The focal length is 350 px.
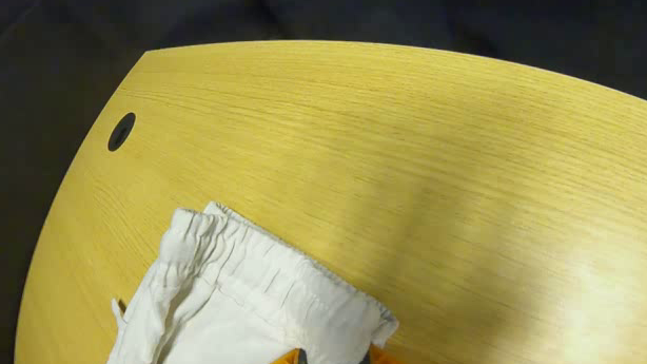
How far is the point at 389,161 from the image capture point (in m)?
0.178

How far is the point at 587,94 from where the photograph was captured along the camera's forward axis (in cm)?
14.0

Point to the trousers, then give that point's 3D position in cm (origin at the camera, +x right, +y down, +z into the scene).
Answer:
[181, 338], at (-7.9, 9.5, 15.4)

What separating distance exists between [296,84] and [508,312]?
0.216 metres

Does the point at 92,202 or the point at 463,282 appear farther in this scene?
the point at 92,202

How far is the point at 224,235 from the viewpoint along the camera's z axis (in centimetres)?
17.4

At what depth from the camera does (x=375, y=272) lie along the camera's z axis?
14.7 centimetres

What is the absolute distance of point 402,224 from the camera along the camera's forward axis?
155mm

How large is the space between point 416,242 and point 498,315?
0.175 feet

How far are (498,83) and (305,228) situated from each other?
0.145 metres

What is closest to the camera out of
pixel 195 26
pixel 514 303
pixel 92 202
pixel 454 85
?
pixel 514 303

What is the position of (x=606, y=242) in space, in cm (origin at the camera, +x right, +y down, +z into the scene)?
(12.3, 2.6, 10.6)

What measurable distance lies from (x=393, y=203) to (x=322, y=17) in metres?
0.513

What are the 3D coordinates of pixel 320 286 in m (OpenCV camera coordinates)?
(-0.001, 0.050, 0.138)

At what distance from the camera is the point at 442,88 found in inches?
7.28

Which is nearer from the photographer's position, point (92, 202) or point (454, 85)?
point (454, 85)

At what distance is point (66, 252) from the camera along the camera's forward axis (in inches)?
12.38

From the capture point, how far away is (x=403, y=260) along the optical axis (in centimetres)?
14.5

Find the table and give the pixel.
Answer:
(497,190)
